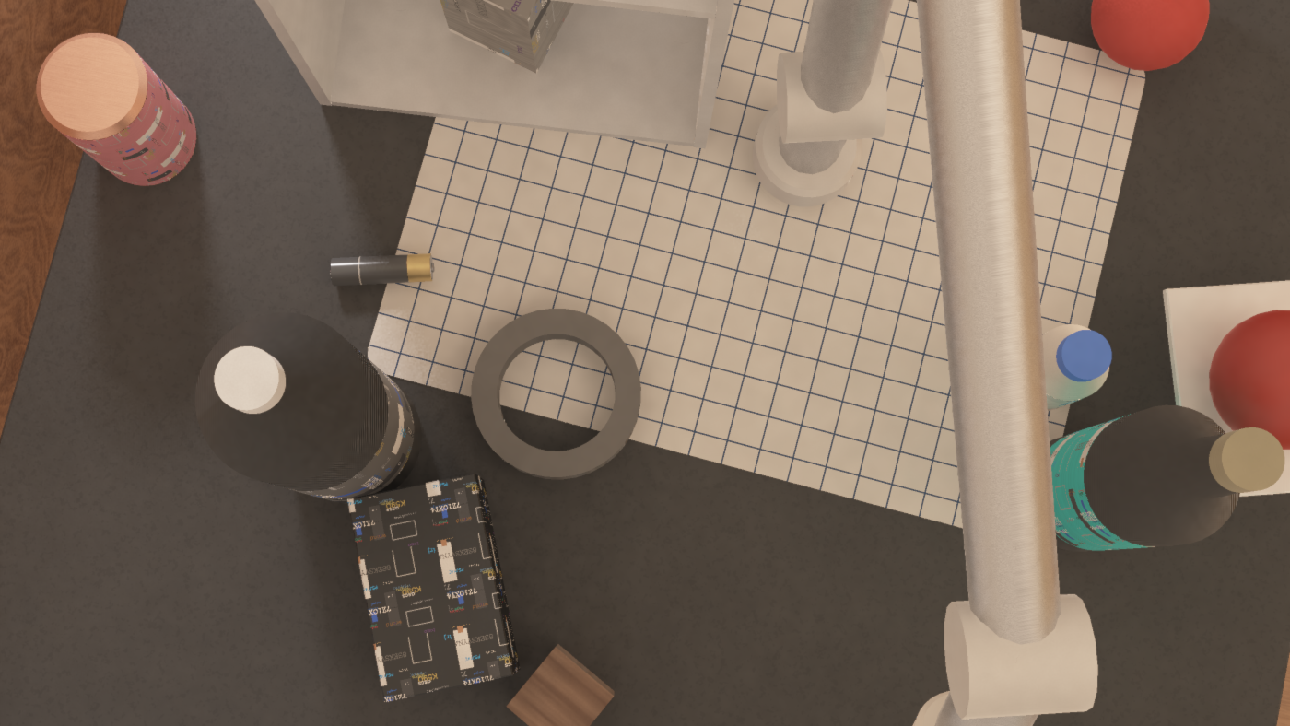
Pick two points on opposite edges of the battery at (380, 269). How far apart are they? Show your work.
Real span ≈ 6.6 cm
Endpoints: (331, 272), (433, 267)
Span in the image = √((433 - 331)² + (272 - 267)²) = 102 px
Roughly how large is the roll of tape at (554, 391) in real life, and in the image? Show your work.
Real span ≈ 11.0 cm
Endpoints: (496, 333), (617, 454)
Span in the image = √((617 - 496)² + (454 - 333)²) = 171 px
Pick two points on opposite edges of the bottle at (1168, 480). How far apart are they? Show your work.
Real span ≈ 7.5 cm
Endpoints: (1164, 405), (1173, 545)
Span in the image = √((1173 - 1164)² + (545 - 405)²) = 140 px
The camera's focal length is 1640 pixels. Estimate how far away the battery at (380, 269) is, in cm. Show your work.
Distance = focal length · real span / span in the image = 1640 · 6.6 / 102 = 106.1 cm
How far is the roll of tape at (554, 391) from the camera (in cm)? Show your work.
Distance = focal length · real span / span in the image = 1640 · 11.0 / 171 = 105.5 cm
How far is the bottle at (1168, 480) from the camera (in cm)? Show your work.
Distance = focal length · real span / span in the image = 1640 · 7.5 / 140 = 87.9 cm
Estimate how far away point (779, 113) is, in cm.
97.2
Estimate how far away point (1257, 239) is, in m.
1.096
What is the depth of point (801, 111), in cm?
93.4
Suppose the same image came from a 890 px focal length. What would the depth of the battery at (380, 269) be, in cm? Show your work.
Distance = focal length · real span / span in the image = 890 · 6.6 / 102 = 57.6 cm
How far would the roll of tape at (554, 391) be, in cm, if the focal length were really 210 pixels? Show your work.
Distance = focal length · real span / span in the image = 210 · 11.0 / 171 = 13.5 cm
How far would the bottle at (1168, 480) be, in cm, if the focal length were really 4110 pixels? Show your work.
Distance = focal length · real span / span in the image = 4110 · 7.5 / 140 = 220.2 cm
